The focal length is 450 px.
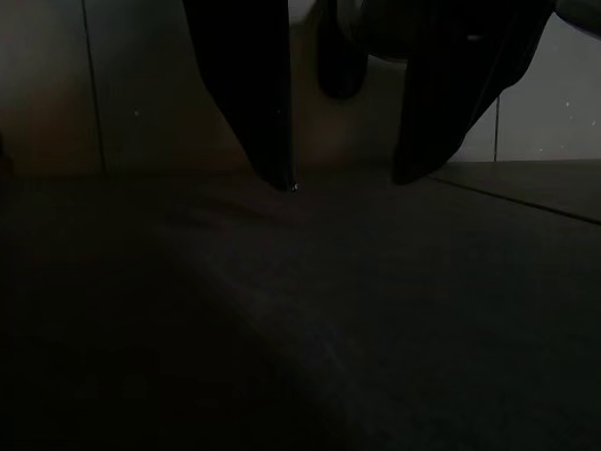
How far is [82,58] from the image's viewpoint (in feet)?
2.006

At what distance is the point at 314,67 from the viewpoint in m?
0.629

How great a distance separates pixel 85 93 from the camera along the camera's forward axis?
0.621 metres

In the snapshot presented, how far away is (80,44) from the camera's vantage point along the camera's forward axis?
60.7cm

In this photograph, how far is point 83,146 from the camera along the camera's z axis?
63.6 centimetres

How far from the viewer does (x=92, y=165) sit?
2.104 ft
